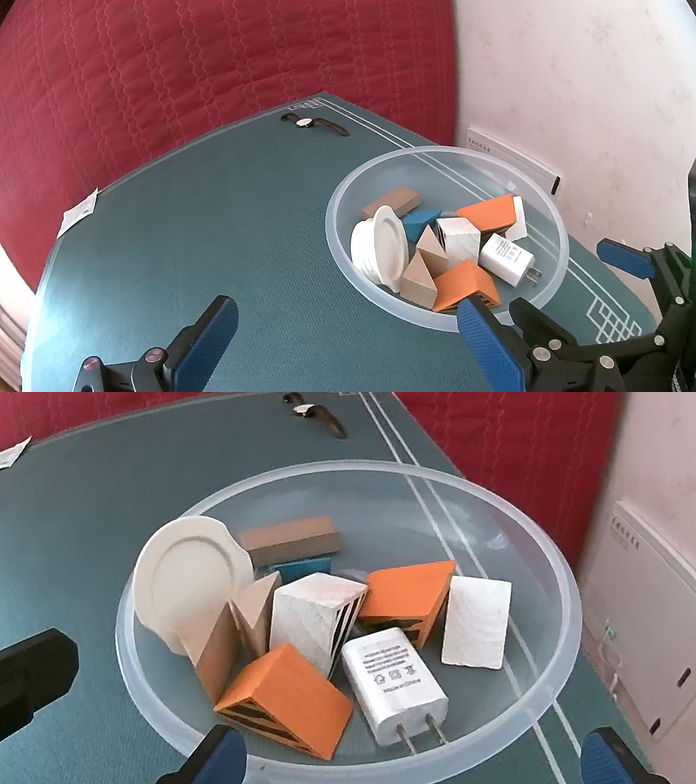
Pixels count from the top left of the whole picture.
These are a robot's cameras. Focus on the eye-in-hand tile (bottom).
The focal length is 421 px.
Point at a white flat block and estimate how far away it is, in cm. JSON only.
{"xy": [477, 624], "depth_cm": 19.6}
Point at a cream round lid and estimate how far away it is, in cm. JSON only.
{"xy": [189, 583], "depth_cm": 17.6}
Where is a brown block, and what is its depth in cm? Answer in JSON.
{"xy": [291, 538], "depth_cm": 23.7}
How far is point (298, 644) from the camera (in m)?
0.176
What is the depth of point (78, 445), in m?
0.420
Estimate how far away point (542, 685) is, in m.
0.151
